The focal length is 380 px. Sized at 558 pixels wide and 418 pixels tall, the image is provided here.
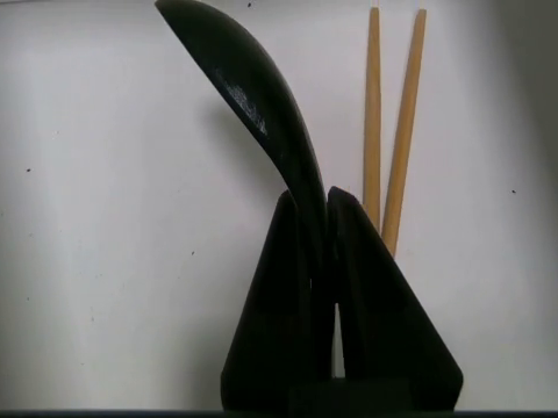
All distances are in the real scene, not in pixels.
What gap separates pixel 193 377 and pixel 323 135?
113 mm

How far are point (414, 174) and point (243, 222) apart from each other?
0.247 feet

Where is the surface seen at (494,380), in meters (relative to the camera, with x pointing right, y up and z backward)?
(0.088, -0.070, -0.151)

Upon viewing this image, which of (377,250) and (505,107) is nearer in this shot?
(377,250)

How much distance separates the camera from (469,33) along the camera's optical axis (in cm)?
16.5

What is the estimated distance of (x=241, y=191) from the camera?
16.0 centimetres

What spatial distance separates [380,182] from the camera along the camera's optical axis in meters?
0.159

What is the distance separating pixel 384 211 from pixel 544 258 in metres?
0.072

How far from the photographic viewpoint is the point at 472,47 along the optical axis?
165mm

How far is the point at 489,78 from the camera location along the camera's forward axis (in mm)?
164

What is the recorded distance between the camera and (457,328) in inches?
5.99

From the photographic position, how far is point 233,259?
15.7cm

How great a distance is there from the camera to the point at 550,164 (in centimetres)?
16.1

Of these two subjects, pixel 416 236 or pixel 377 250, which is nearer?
pixel 377 250

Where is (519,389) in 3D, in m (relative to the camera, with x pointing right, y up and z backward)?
(0.100, -0.075, -0.152)

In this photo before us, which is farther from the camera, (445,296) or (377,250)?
(445,296)

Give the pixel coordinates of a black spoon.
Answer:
(241, 87)
